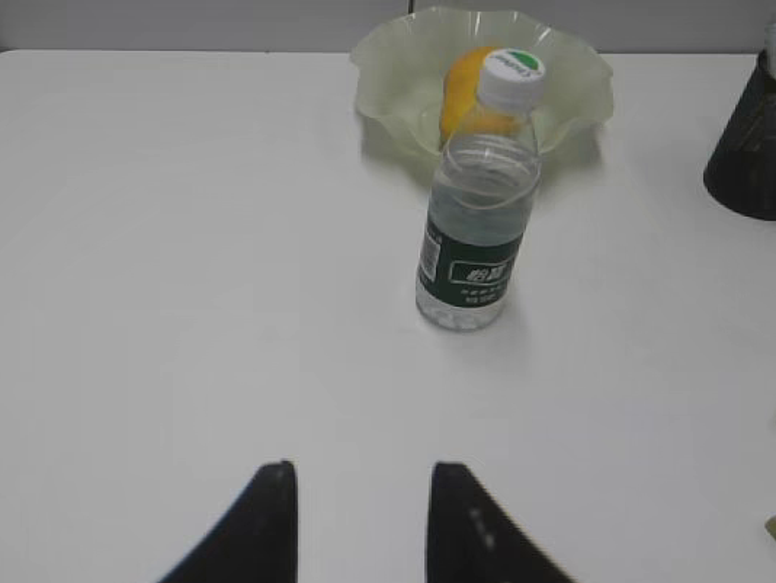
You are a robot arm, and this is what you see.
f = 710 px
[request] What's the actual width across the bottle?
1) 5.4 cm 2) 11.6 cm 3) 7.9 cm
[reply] 1
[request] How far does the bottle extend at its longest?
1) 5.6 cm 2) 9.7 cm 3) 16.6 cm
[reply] 3
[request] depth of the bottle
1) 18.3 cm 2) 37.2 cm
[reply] 2
